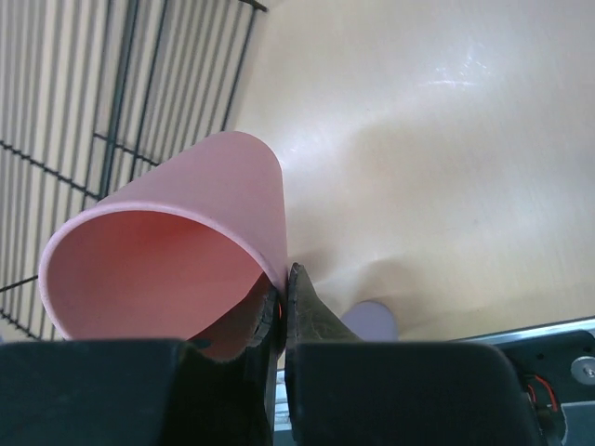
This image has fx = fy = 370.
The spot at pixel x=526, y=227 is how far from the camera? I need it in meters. 0.342 meters
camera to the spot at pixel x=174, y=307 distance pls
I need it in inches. 6.4 inches
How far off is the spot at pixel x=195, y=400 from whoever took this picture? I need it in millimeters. 38 millimeters
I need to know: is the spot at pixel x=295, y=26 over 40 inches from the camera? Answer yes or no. no
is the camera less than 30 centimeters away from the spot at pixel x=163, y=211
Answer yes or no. yes
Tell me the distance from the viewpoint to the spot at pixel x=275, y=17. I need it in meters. 0.371 meters
